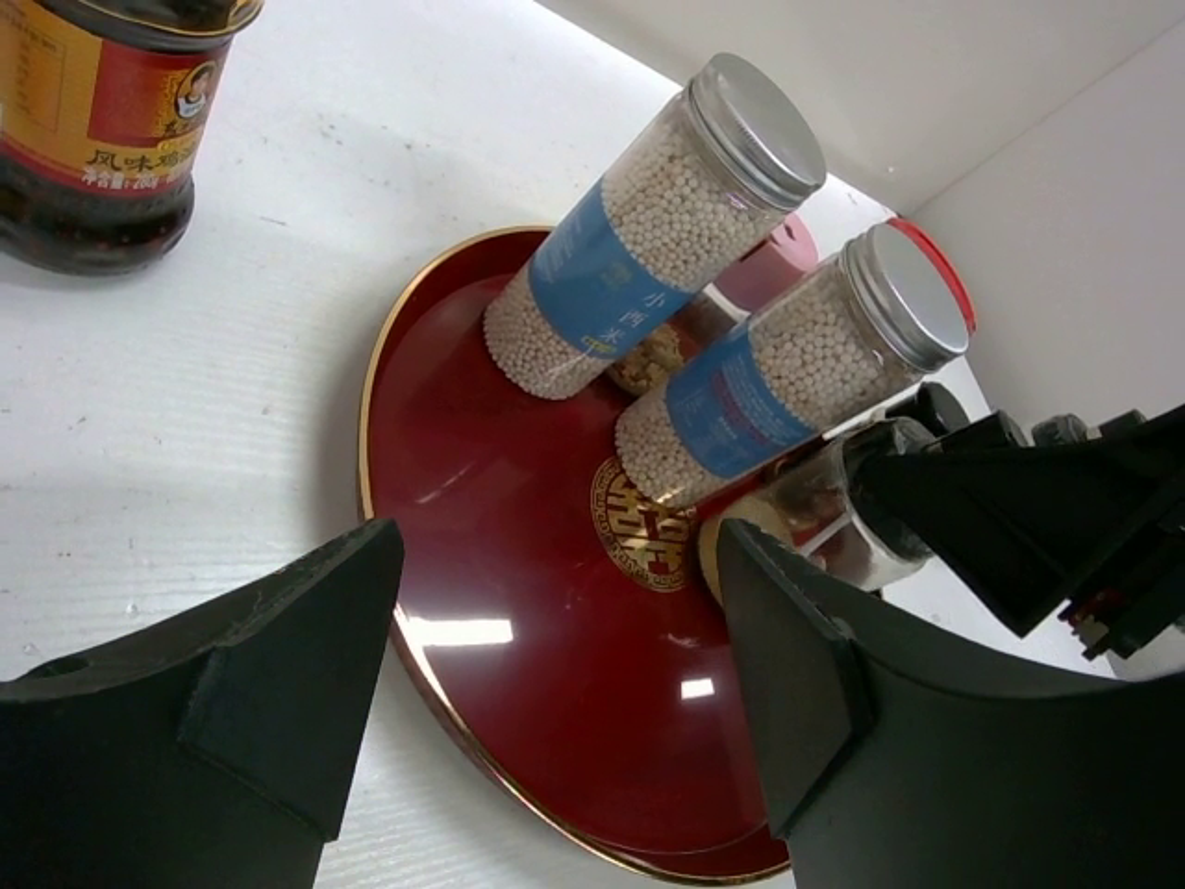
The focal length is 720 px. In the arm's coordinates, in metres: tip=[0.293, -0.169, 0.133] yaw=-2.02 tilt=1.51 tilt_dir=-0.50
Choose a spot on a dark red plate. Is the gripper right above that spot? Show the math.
Dark red plate: pixel (561, 638)
Going straight down, the gripper lands at: (339, 680)
Offset right in the image ~ 0.085 m
Offset up in the image ~ 0.032 m
Image right, in the arm's axes = (cos(yaw), sin(yaw)) = (cos(-2.02), sin(-2.02)) = (-0.434, -0.901)
Image up, in the arm's axes = (-sin(yaw), cos(yaw)) = (0.901, -0.434)
Move = offset right * image right + offset up * image up = 0.085 * (-0.434, -0.901) + 0.032 * (0.901, -0.434) = (-0.008, -0.090) m
New position = tip + move = (0.293, -0.169) + (-0.008, -0.090) = (0.285, -0.259) m
Length of the move = sqrt((-0.008)**2 + (-0.090)**2) = 0.090 m
Lined up (within 0.02 m)? 0.090 >= 0.02, so no
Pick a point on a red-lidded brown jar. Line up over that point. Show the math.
Red-lidded brown jar: pixel (108, 82)
Going straight down, the gripper lands at: (339, 680)
Offset right in the image ~ -0.113 m
Offset up in the image ~ 0.105 m
Image right, in the arm's axes = (cos(yaw), sin(yaw)) = (cos(-2.02), sin(-2.02)) = (-0.434, -0.901)
Image up, in the arm's axes = (-sin(yaw), cos(yaw)) = (0.901, -0.434)
Move = offset right * image right + offset up * image up = -0.113 * (-0.434, -0.901) + 0.105 * (0.901, -0.434) = (0.144, 0.056) m
New position = tip + move = (0.293, -0.169) + (0.144, 0.056) = (0.437, -0.113) m
Length of the move = sqrt(0.144**2 + 0.056**2) = 0.155 m
Lined up to begin with (within 0.02 m)? 0.155 >= 0.02, so no
